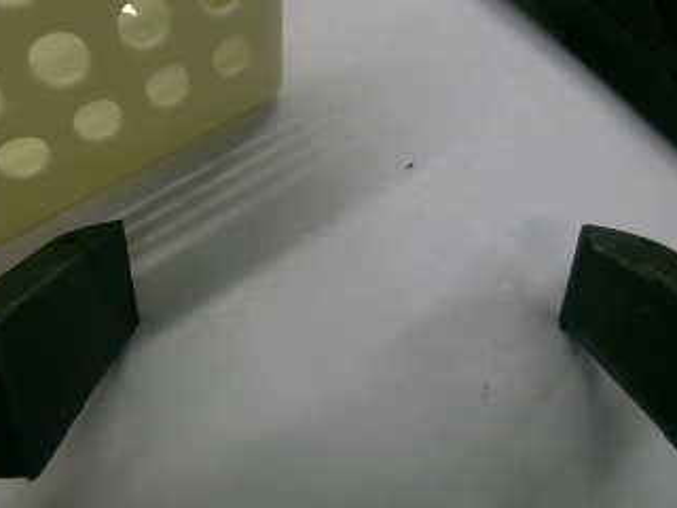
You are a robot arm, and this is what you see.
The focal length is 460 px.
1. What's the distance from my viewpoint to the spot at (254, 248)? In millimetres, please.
It's about 101 millimeters away.
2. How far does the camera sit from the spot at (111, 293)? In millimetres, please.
77 millimeters from the camera.
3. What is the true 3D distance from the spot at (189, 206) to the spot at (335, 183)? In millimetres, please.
Around 34 millimeters.
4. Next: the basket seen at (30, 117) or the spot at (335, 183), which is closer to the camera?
The basket seen at (30, 117) is closer to the camera.
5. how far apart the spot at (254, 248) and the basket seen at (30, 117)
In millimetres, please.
Just about 48 millimeters.
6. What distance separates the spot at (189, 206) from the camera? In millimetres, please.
Depth: 104 millimeters.
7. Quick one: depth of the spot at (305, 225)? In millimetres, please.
Roughly 104 millimeters.
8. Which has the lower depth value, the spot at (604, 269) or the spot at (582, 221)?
Should be the spot at (604, 269).
